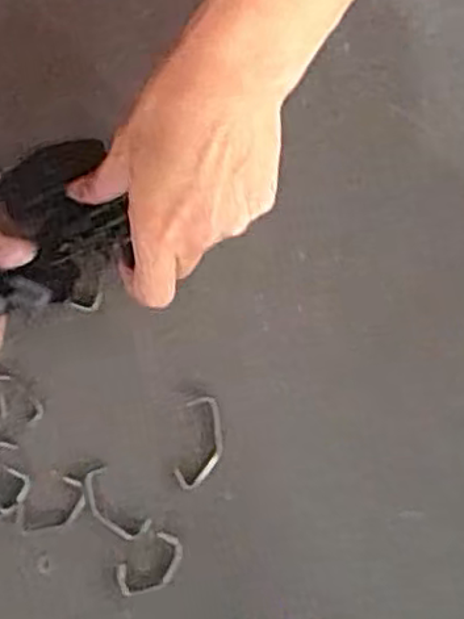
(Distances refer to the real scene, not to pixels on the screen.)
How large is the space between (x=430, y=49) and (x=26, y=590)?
1.104 feet

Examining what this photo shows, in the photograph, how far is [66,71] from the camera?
42.1cm

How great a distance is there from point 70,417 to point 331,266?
0.496 feet

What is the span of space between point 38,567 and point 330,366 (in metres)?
0.169

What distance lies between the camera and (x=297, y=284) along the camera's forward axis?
419mm

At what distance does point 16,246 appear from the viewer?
392mm

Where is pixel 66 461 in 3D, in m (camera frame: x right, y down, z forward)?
(-0.080, 0.073, 0.399)

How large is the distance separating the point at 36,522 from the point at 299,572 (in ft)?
0.411

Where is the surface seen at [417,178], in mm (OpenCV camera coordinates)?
(97, -69, 429)

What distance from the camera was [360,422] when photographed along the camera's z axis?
1.344 ft

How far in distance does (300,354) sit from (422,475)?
0.080 meters

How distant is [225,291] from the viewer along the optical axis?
413mm

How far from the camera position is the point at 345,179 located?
424mm

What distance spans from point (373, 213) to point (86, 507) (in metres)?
0.205

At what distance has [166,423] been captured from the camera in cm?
40.5

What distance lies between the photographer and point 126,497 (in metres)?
0.398

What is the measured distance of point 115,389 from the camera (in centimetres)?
40.6

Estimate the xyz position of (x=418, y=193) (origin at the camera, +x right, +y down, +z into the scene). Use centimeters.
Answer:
(9.7, -6.0, 42.8)
